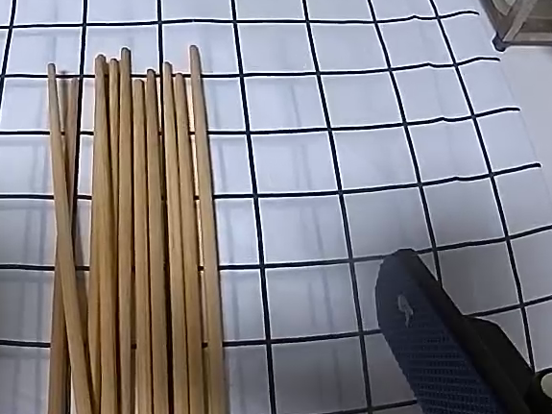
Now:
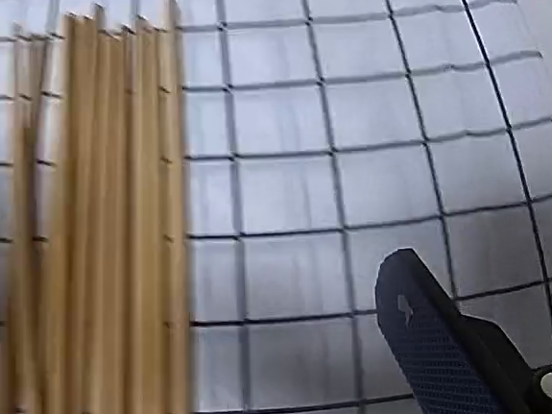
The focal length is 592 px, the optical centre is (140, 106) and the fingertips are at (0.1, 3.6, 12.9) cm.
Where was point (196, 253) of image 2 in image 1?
[224, 281]
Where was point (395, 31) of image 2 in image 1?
[393, 84]
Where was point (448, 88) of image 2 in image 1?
[439, 138]
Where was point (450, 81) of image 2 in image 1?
[441, 131]
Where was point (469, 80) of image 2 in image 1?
[458, 130]
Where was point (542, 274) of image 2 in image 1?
[519, 299]
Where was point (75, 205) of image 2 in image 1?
[115, 236]
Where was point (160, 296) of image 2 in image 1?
[196, 319]
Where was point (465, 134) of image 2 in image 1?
[453, 179]
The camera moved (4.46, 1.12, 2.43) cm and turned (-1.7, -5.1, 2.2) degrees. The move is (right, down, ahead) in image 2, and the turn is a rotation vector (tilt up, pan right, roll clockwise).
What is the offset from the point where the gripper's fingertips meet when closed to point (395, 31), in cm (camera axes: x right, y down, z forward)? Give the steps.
Same point in image 1: (393, 84)
Lens distortion: noticeable, but triangulation still works here
Corrected for the turn = (393, 84) rotated by (1.7, 5.1, -2.2) degrees = (457, 54)
Shift in x = 457 - 395 = 62 px
Pixels from centre = 457 - 140 = 317 px
Depth = (focal length * move right - pixels from centre * move ahead) / shift = (592 * 4.46 - 317 * 2.43) / 62 = (2640.32 - 770.31) / 62 = 1870.01 / 62 = 30.2 cm
Right of the camera ≈ 14.0 cm
Down from the camera ≈ -4.2 cm
From the fingertips = (right, down, depth) - fingertips = (14.0, -4.2, 30.2) - (0.1, 3.6, 12.9) = (13.9, -7.8, 17.3) cm
Is that point where the fingertips would close? no
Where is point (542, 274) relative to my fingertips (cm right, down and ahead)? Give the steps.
Same point in image 1: (519, 299)
Lens distortion: too large to triangulate
Depth ≈ 21.1 cm
Right of the camera ≈ 17.9 cm
Down from the camera ≈ 7.4 cm
From the fingertips = (right, down, depth) - fingertips = (17.9, 7.4, 21.1) - (0.1, 3.6, 12.9) = (17.8, 3.8, 8.2) cm
Is that point where the fingertips would close? no
